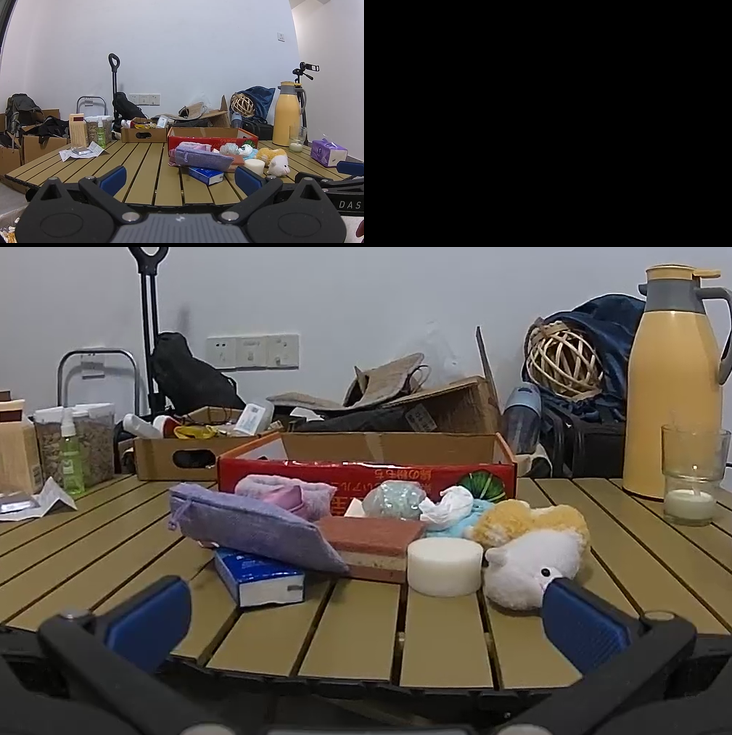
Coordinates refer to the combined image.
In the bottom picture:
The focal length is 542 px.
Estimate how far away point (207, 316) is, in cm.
137.7
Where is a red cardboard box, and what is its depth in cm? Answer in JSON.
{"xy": [368, 472], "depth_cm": 55.8}
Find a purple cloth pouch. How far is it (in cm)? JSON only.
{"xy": [259, 533], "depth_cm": 38.7}
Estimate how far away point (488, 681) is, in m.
0.284
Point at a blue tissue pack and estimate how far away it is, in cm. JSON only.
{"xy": [259, 577], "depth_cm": 37.7}
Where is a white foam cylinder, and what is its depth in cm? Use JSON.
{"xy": [443, 566], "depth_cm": 40.3}
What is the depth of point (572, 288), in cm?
126.7
